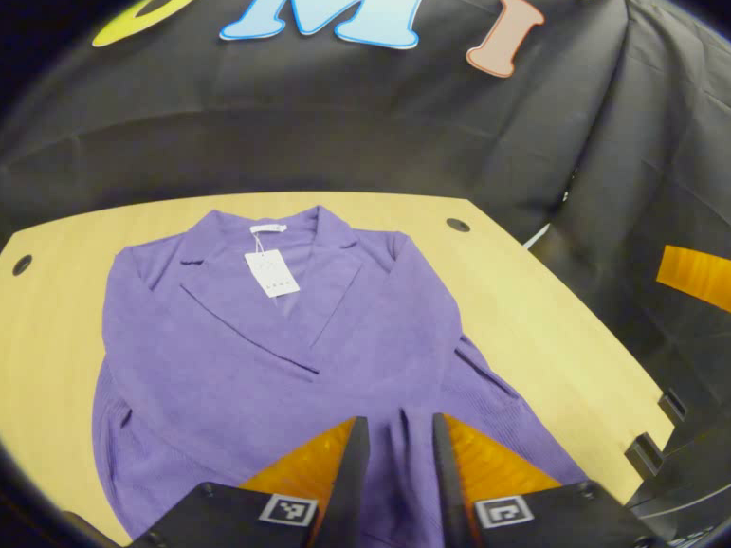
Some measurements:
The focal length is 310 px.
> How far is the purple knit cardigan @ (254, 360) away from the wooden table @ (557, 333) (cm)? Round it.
44 cm
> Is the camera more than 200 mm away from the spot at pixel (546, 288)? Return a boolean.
true
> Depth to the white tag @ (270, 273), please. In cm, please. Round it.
39 cm
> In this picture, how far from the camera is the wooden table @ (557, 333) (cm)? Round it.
41 cm
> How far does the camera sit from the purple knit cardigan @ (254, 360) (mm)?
270 mm
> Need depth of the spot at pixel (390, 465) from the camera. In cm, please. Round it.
20 cm
